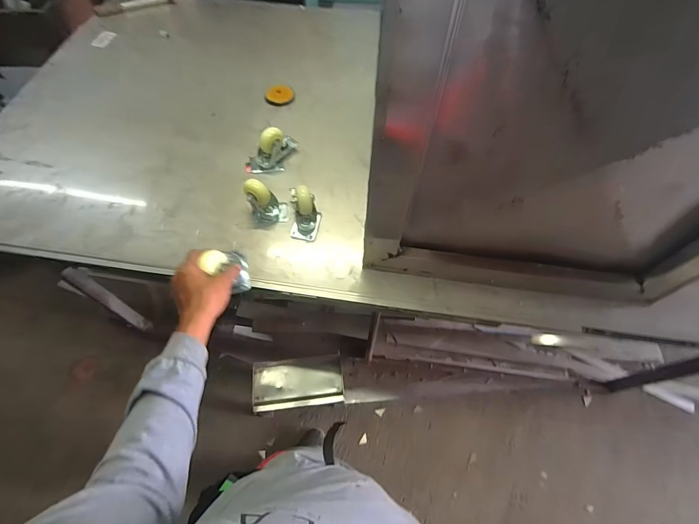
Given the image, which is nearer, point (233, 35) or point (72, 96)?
point (72, 96)

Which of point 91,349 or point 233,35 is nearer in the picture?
point 233,35

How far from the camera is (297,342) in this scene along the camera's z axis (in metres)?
1.49

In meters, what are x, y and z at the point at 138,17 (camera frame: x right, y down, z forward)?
(-0.723, -0.837, 1.216)

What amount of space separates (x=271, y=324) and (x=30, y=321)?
3.311 ft

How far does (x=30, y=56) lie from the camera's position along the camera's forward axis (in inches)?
54.22

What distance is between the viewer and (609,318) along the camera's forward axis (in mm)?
784

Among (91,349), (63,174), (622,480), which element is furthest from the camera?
(91,349)

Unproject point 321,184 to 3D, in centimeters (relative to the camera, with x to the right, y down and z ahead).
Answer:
(-7.5, -21.2, 96.6)

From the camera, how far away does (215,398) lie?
1.39m

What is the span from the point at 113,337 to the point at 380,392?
46.16 inches

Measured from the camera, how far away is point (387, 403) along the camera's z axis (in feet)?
4.58

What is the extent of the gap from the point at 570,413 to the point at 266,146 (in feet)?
4.89

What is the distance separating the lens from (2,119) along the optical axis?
974 millimetres

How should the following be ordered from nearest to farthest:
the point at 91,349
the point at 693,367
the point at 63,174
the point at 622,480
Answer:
the point at 63,174
the point at 693,367
the point at 622,480
the point at 91,349

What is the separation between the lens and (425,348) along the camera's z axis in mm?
1451

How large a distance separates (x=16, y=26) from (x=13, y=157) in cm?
78.6

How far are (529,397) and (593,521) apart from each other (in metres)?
0.41

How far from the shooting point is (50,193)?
890 millimetres

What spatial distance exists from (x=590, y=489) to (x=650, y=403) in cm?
42.8

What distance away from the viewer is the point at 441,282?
33.07 inches

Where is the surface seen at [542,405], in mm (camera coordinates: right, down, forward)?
(737, 549, 1358)

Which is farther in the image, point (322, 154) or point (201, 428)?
point (201, 428)
